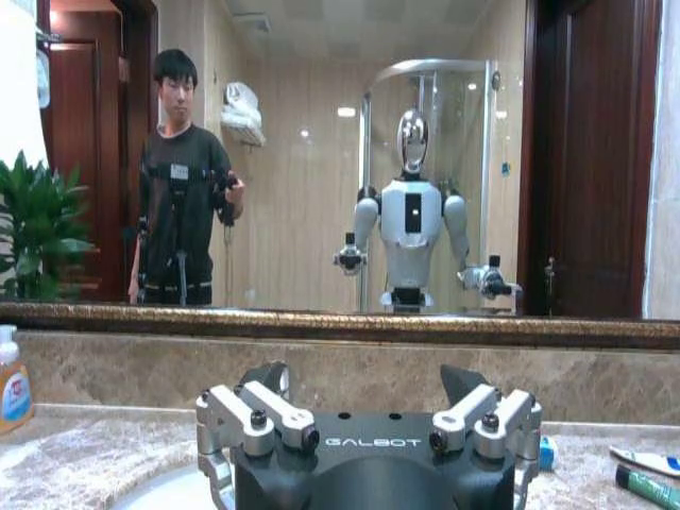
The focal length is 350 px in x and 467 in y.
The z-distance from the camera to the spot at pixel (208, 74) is 200.4 cm.
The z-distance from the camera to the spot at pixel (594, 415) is 75.0 cm.
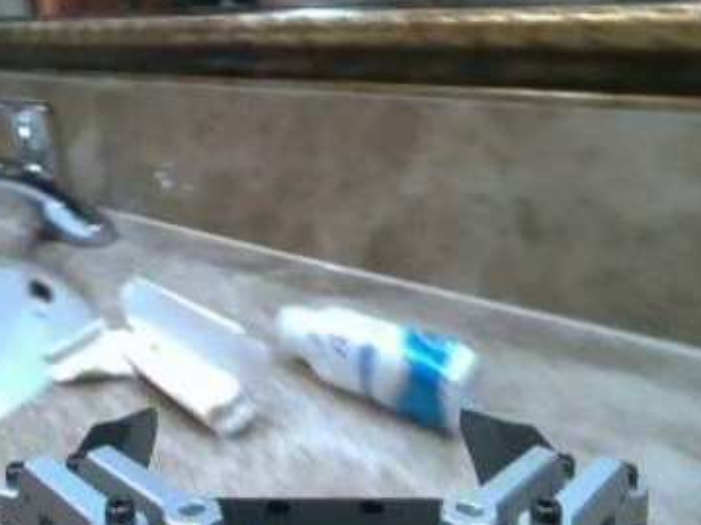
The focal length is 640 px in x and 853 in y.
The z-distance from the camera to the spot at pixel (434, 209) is 54.9 cm.
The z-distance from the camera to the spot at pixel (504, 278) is 52.7 cm.
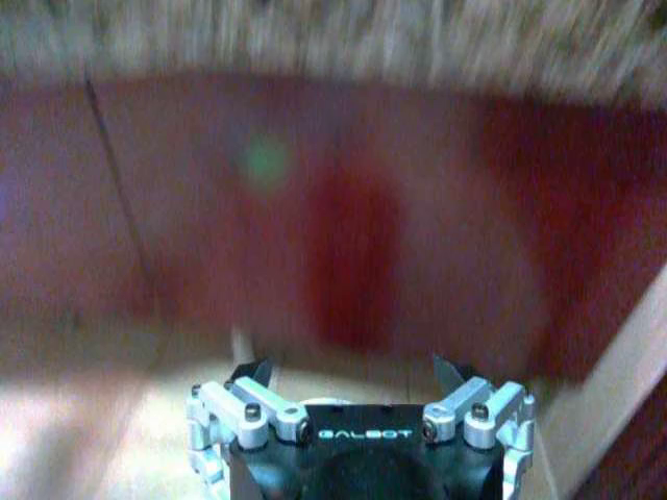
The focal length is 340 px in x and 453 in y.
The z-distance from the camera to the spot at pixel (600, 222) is 41.6 cm.
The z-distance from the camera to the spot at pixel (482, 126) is 36.4 cm.
